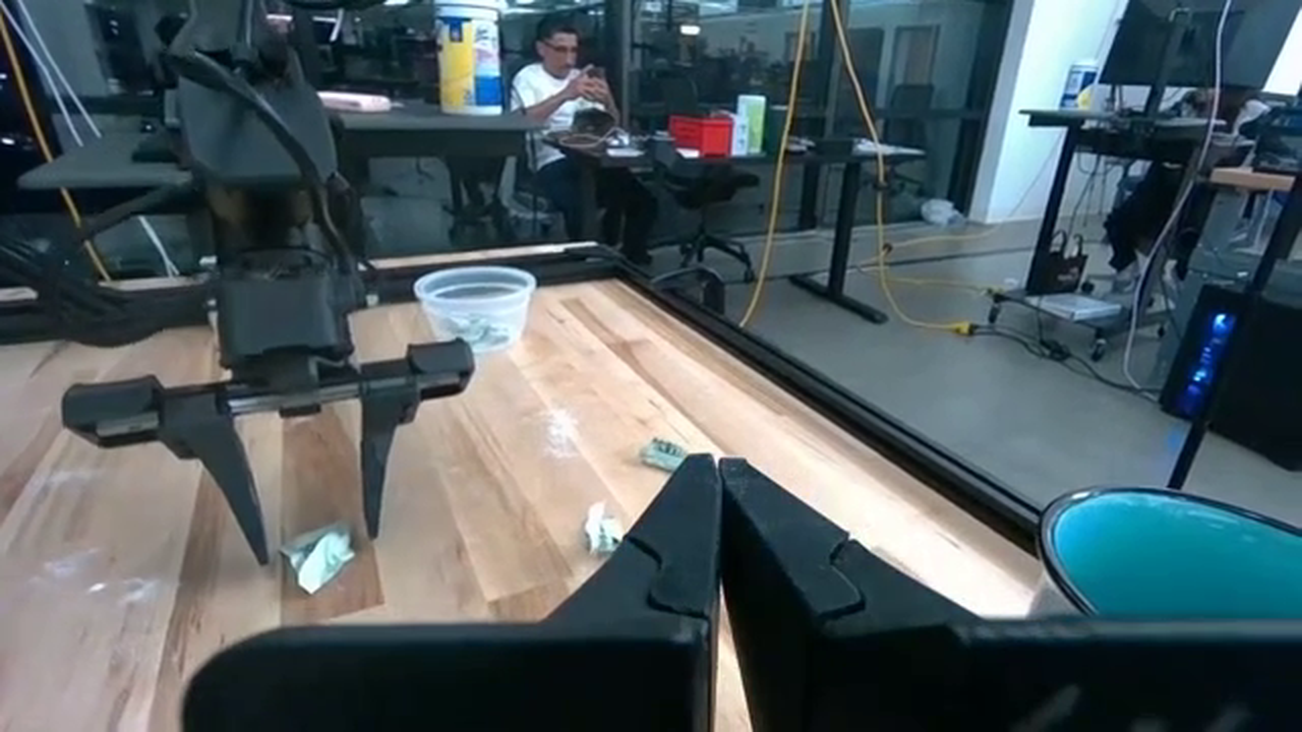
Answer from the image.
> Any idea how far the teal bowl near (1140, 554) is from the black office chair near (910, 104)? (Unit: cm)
460.8
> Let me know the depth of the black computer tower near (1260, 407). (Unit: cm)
214.6
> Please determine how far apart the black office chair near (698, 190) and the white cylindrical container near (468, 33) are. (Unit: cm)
172.3
